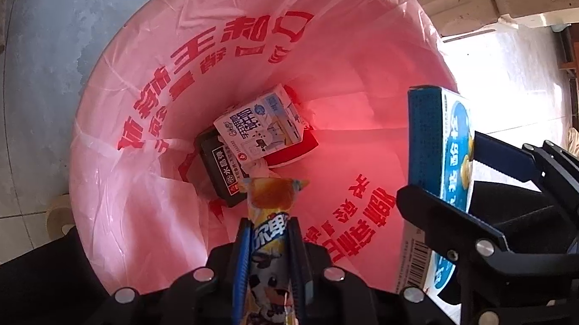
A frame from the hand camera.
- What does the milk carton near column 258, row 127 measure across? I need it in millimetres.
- 92mm
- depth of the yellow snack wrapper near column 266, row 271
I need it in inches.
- 4.0in
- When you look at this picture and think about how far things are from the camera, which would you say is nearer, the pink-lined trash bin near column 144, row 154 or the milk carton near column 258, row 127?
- the pink-lined trash bin
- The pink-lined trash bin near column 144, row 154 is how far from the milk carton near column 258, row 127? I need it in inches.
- 6.0in
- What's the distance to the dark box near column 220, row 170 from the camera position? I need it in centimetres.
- 34.4cm
